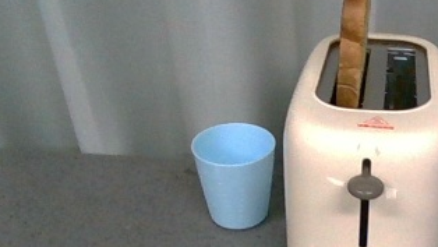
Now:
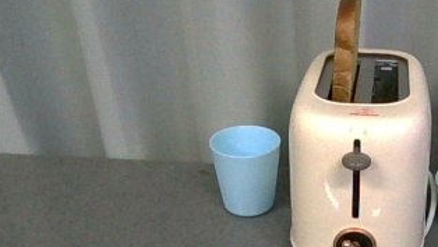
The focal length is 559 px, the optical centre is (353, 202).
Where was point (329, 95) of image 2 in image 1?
[333, 97]
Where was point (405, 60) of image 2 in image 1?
[423, 50]
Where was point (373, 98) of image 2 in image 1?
[385, 99]
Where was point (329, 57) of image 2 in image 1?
[334, 45]
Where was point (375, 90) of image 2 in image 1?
[388, 85]
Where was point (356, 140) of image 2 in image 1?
[365, 159]
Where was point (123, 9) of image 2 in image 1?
out of view
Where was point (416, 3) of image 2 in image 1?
out of view
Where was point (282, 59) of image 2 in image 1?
[278, 43]
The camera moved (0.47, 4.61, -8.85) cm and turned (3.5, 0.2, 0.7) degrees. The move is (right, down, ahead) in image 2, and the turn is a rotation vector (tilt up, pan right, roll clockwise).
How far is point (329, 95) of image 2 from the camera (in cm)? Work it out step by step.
Match in image 1: (333, 97)
Lens distortion: small
With the camera's turn undone = (333, 97) rotated by (-3.5, -0.2, -0.7) degrees = (330, 132)
Shift in y = 132 - 95 = 37 px
Pixels from centre = 132 - 202 = -70 px
Depth = (focal length * move down - pixels from centre * move ahead) / shift = (559 * 4.61 - (-70) * (-8.85)) / 37 = (2576.99 - 619.5) / 37 = 1957.49 / 37 = 52.9 cm
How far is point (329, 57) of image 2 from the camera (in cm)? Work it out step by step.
Match in image 1: (334, 45)
Lens distortion: small
With the camera's turn undone = (334, 45) rotated by (-3.5, -0.2, -0.7) degrees = (331, 81)
Shift in y = 81 - 57 = 24 px
Pixels from centre = 81 - 202 = -121 px
Depth = (focal length * move down - pixels from centre * move ahead) / shift = (559 * 4.61 - (-121) * (-8.85)) / 24 = (2576.99 - 1070.85) / 24 = 1506.14 / 24 = 62.8 cm
